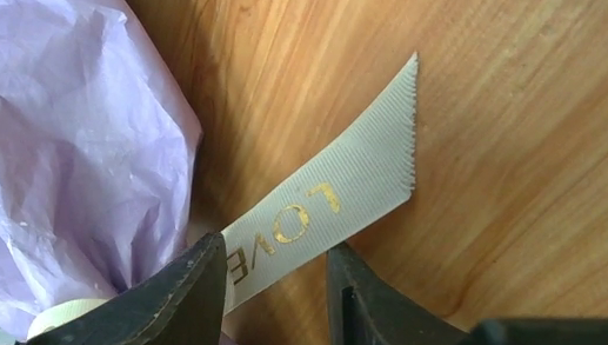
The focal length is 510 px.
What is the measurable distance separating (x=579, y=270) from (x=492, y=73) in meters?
0.044

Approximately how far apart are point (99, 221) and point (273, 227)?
0.065 m

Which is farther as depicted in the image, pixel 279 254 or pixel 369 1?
pixel 279 254

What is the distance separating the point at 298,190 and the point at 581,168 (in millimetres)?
77

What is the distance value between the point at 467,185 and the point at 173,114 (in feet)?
0.316

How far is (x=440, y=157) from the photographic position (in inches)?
4.77

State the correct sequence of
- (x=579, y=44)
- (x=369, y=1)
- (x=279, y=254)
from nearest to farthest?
(x=579, y=44) < (x=369, y=1) < (x=279, y=254)

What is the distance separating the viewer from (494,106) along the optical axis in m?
0.108

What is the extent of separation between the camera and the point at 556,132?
99mm

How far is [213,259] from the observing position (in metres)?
0.126

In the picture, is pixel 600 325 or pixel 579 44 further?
pixel 579 44

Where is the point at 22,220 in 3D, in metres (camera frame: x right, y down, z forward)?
(-0.087, 0.015, 0.154)

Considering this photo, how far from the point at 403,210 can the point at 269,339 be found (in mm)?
98

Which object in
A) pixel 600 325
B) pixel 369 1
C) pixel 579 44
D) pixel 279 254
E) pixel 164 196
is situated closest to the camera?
pixel 600 325

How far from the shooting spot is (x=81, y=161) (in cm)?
17.2

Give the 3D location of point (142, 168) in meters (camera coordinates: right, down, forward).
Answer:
(-0.056, -0.001, 0.175)

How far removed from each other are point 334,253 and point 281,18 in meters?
0.074

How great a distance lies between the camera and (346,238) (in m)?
0.153

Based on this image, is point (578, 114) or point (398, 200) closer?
point (578, 114)

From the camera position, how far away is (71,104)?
16.7cm

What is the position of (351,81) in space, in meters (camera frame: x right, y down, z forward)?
(0.013, -0.024, 0.138)

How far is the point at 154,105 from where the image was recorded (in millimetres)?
166

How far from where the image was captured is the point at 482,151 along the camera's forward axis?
0.369 feet
